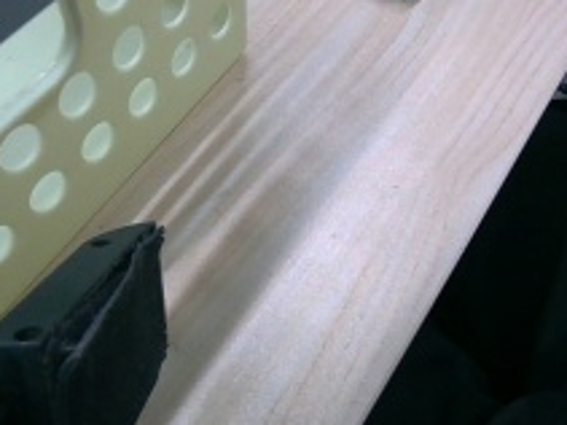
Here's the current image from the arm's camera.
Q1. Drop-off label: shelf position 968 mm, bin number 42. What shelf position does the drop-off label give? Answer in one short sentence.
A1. The label gives a shelf position of 968 mm.

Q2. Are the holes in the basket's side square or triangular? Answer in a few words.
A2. Neither, they're round.

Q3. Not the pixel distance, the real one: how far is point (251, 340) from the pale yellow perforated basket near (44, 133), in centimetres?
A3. around 6cm

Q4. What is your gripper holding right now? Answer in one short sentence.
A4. My gripper doesn't appear to be holding anything.

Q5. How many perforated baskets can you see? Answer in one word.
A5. One

